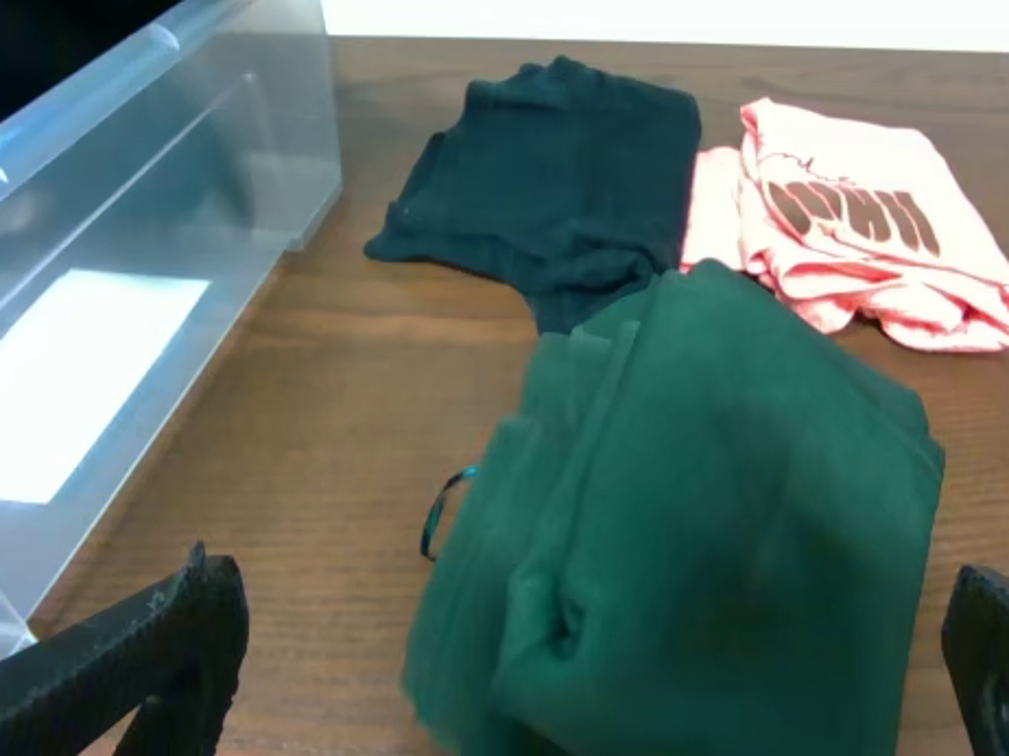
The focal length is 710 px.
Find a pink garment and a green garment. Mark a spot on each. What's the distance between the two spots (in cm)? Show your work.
Pink garment: at (831, 210), depth ≈ 32.3 cm
Green garment: at (667, 612), depth ≈ 17.0 cm
Gap across the image ≈ 15.7 cm
Depth gap = 32.3 − 17.0 = 15.3 cm
Distance = √(gap across the image² + depth gap²) = √(15.7² + 15.3²) = 21.9 cm
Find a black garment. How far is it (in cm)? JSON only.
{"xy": [544, 197], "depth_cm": 36.6}
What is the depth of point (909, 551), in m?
0.217
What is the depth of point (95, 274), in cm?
22.6
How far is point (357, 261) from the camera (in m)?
0.356
